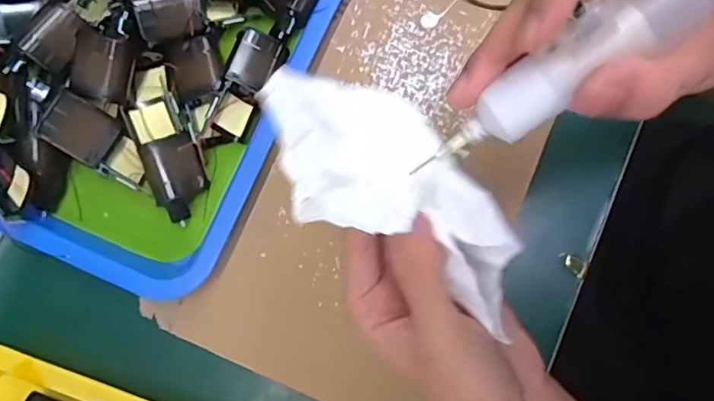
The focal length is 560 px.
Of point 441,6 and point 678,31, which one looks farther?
point 441,6

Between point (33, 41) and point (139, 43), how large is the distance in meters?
0.067

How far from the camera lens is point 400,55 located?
0.424 meters

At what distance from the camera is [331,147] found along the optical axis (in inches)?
9.17

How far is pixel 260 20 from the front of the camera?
16.30 inches

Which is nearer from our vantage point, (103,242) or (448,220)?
(448,220)

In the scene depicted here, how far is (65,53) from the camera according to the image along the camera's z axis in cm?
37.8

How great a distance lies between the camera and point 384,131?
0.764 ft

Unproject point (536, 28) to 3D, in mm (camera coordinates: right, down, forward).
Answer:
(60, -57, 187)

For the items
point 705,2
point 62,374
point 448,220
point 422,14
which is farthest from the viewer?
point 422,14

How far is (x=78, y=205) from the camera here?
405 millimetres

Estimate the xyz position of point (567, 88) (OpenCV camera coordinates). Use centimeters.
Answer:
(7.5, -4.0, 19.8)

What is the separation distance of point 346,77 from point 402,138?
0.204 m

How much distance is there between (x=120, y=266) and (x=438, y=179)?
9.50 inches

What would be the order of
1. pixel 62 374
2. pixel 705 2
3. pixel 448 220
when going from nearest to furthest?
pixel 705 2, pixel 448 220, pixel 62 374

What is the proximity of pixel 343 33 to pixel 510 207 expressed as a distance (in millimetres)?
181

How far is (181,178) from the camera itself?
38.6 centimetres

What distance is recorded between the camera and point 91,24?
387mm

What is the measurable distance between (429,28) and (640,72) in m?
0.252

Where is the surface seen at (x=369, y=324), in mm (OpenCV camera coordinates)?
(6, 59, 266)

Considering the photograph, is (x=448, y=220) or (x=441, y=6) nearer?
(x=448, y=220)

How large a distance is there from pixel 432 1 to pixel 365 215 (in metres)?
0.280

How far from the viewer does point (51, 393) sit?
0.367 metres
